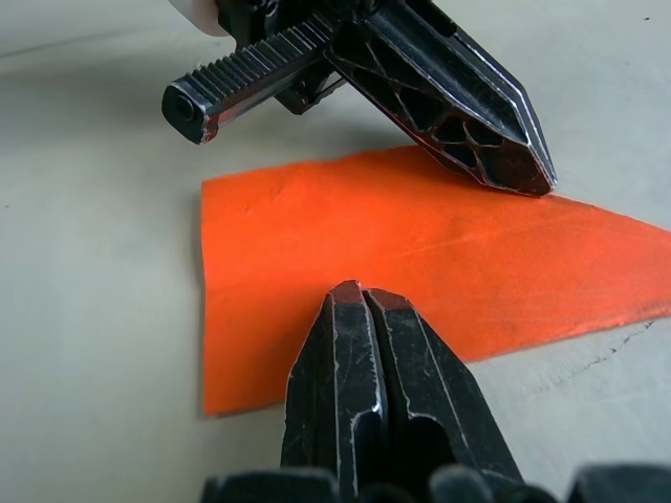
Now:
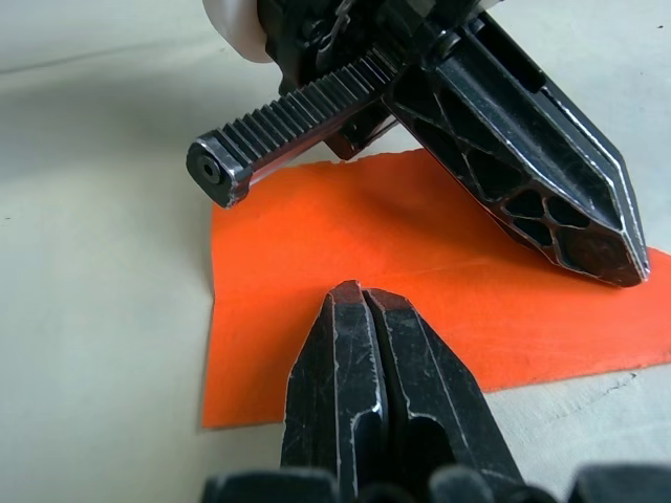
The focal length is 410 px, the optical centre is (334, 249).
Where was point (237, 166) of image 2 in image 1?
moved
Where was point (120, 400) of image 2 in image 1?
[121, 393]
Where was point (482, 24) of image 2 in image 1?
moved
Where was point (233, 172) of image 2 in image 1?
moved
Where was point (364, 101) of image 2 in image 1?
moved
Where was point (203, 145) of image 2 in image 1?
moved
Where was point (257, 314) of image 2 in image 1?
[251, 306]
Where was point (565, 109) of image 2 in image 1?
moved
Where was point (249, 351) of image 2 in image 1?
[244, 341]
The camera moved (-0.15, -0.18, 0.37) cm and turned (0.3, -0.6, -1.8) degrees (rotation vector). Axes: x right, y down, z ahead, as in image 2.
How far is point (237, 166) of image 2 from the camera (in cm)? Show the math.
Match in image 1: it moved, so can't triangulate
Depth by eye ≈ 8.4 cm
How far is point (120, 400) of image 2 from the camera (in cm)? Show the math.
Match in image 1: (121, 393)
Lens distortion: small
Without the rotation = (121, 393) rotated by (-0.3, 0.6, 1.8) degrees = (122, 388)
Disparity in y = 388 - 400 = -12 px
Pixels from centre = 388 - 249 = 139 px
Depth = (focal length · move down - pixels from centre · move ahead) / disparity = (410 · (-0.18) - 139 · 0.37) / (-12) = (-73.8 - 51.43) / (-12) = -125.23 / (-12) = 10.4 cm
